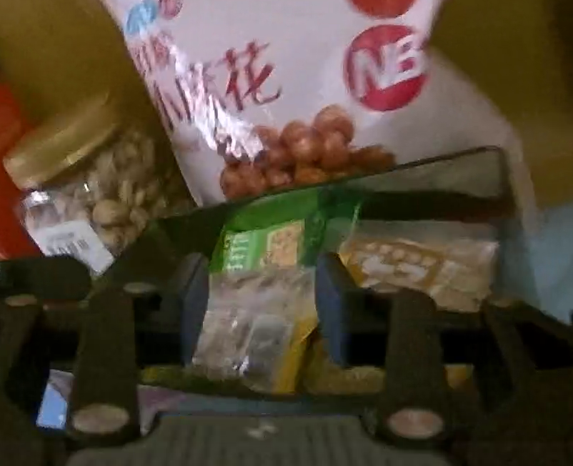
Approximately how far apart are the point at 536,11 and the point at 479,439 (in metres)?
0.267

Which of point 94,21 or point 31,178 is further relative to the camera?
point 94,21

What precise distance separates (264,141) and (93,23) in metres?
0.186

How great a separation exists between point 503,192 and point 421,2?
0.316ft

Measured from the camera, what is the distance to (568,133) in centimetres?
28.5

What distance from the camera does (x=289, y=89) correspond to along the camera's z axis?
25.5 centimetres

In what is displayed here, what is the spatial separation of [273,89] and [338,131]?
0.040 meters

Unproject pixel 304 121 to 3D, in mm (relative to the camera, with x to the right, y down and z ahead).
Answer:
(9, -54, 256)

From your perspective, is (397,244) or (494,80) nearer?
(397,244)

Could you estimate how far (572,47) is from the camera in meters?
0.257

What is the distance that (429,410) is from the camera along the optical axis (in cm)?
6.2

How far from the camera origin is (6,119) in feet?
1.197

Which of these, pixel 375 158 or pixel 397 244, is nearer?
pixel 397 244

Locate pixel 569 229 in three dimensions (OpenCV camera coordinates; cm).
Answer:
(15.4, 0.4, 26.2)

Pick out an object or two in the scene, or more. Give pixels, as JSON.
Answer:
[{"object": "similar packet", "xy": [251, 318]}]

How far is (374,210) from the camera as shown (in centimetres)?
23.6

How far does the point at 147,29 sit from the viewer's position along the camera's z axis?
28.4 cm

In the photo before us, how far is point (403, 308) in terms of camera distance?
0.090 metres
